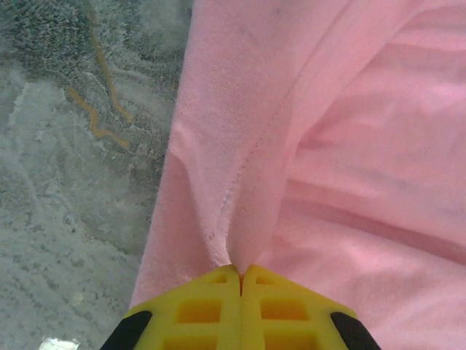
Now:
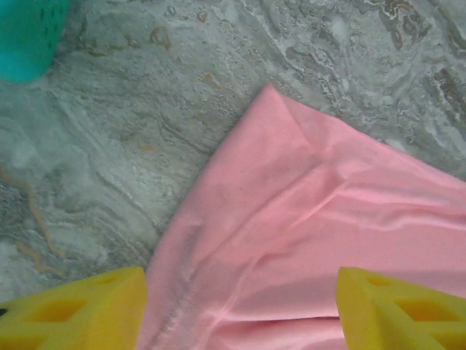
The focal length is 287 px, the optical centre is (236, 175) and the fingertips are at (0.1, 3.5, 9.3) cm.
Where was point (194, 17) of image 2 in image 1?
out of view
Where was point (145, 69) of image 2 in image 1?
out of view
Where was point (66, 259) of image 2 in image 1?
[134, 126]
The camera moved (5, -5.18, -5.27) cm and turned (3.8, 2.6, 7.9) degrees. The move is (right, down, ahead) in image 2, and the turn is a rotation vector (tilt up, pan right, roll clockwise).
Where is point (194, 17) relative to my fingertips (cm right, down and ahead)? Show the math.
Match in image 1: out of view, so can't triangulate
Depth ~ 19.6 cm
Right of the camera = (x - centre x) * depth / focal length = (194 - 236) * 19.6 / 287 = -2.9 cm
Down from the camera = (y - centre y) * depth / focal length = (17 - 175) * 19.6 / 287 = -10.8 cm
Offset = (right, down, depth) - fingertips = (-2.9, -10.8, 19.6) - (0.1, 3.5, 9.3) = (-3.0, -14.3, 10.3) cm
Between the fingers? no
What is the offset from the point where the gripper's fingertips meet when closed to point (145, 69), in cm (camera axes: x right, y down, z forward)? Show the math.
Match in image 1: out of view, so can't triangulate
Depth ~ 18.2 cm
Right of the camera = (x - centre x) * depth / focal length = (145 - 236) * 18.2 / 287 = -5.8 cm
Down from the camera = (y - centre y) * depth / focal length = (69 - 175) * 18.2 / 287 = -6.7 cm
Offset = (right, down, depth) - fingertips = (-5.8, -6.7, 18.2) - (0.1, 3.5, 9.3) = (-5.9, -10.2, 8.9) cm
Between the fingers? no
